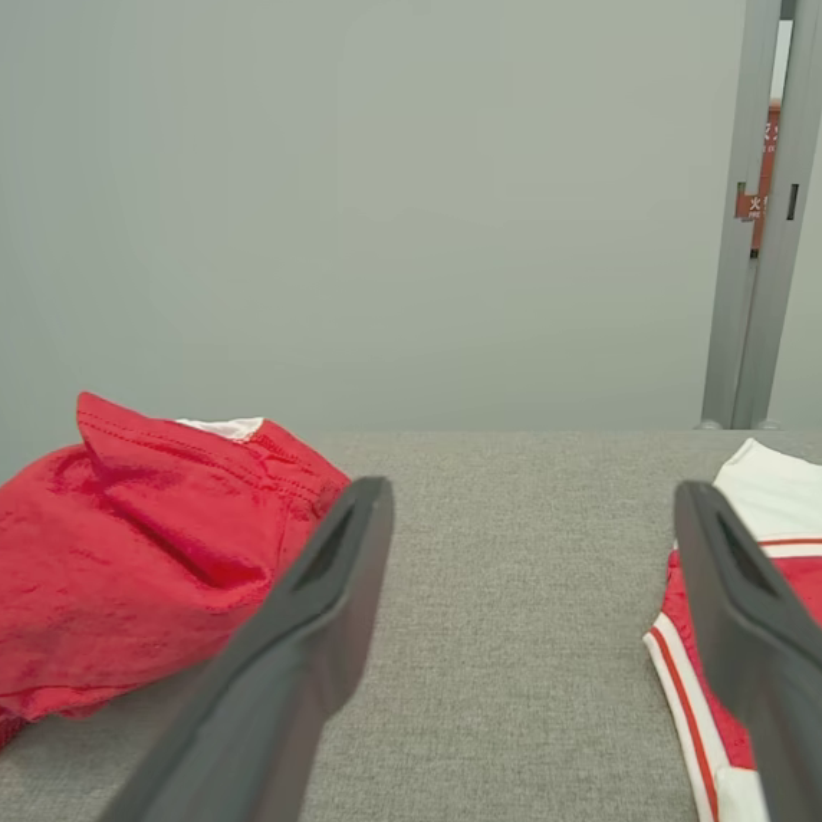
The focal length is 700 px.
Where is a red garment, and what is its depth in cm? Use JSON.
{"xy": [79, 585], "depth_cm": 23.8}
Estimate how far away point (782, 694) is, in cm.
7.2
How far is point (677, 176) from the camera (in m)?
0.70
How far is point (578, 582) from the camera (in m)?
0.34
